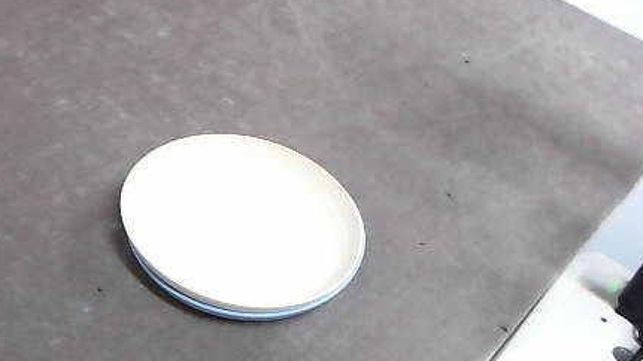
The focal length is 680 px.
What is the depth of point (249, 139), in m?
0.631
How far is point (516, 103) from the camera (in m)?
0.803
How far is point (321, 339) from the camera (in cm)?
52.8
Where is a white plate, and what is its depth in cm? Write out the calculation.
Position in the image: (242, 224)
Opposite edges: (124, 223), (361, 223)
Size in the image = 361 - 124 = 237 px
True size ≈ 19.7 cm
Distance from the camera = focal length × true size / size in the image = 680 × 19.7 / 237 = 56.5 cm
